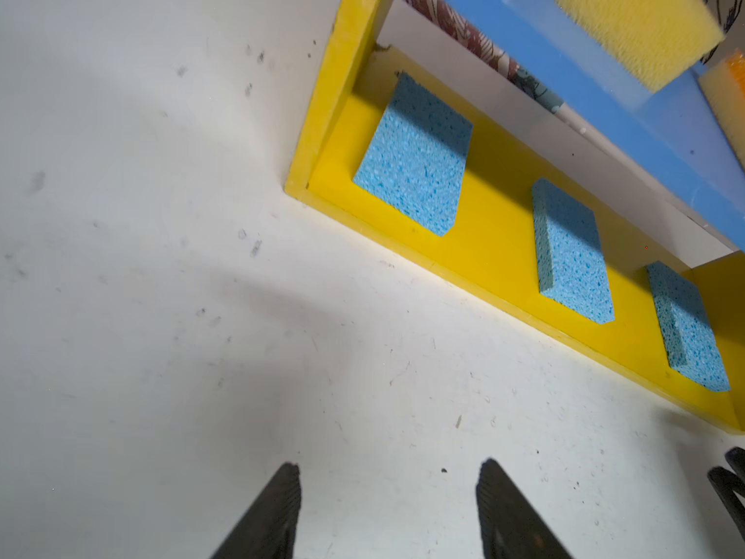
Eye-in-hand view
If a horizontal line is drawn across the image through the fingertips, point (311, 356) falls above it.
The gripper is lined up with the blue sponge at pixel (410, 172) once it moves 1.6cm to the right and 5.0cm up.
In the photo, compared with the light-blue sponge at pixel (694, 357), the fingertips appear lower.
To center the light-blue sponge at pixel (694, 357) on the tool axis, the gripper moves 30.6cm to the right and 11.9cm down.
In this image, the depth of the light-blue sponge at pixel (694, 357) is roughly 32.8cm.
